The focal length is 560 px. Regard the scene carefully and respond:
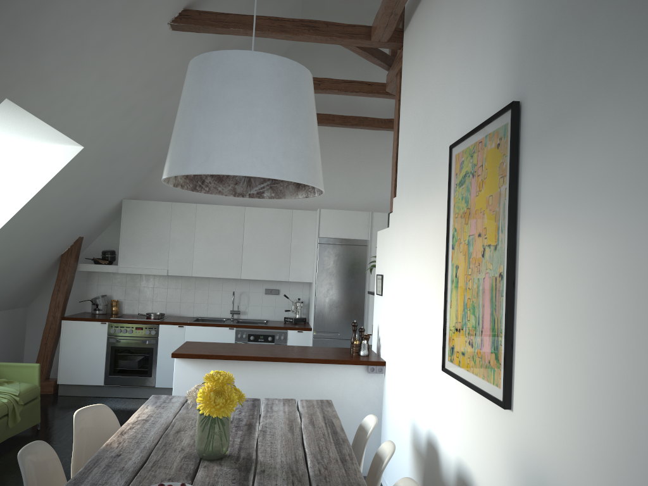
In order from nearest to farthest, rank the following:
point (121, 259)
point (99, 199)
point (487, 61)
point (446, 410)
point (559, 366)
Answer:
1. point (559, 366)
2. point (487, 61)
3. point (446, 410)
4. point (99, 199)
5. point (121, 259)

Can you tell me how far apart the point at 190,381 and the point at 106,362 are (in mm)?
2639

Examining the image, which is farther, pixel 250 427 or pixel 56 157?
pixel 56 157

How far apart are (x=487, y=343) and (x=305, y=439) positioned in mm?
1041

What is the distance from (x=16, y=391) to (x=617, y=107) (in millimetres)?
5038

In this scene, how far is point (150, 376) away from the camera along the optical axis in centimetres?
657

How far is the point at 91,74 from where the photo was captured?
4099 mm

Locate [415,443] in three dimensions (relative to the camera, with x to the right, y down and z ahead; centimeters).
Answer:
(56, 124, 345)

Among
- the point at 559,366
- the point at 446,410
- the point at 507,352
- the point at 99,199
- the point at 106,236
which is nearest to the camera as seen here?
the point at 559,366

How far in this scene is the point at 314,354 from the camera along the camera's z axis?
4.67m

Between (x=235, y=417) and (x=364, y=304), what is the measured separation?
12.6 ft

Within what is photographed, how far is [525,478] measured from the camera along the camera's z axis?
1.97 m

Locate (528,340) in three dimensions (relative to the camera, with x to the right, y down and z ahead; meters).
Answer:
(0.73, 0.35, 2.00)

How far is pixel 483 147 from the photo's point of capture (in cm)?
248

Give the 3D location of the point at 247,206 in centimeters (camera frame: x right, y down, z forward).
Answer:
(-102, -49, 750)

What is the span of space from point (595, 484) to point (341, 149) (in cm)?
641

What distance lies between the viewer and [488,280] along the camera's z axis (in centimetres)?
235

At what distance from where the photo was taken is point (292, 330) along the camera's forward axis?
6733mm

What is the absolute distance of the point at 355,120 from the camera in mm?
7229

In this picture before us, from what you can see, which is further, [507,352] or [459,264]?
[459,264]

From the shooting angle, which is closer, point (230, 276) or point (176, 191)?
point (230, 276)

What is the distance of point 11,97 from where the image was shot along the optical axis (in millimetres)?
3547

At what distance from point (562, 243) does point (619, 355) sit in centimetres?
44
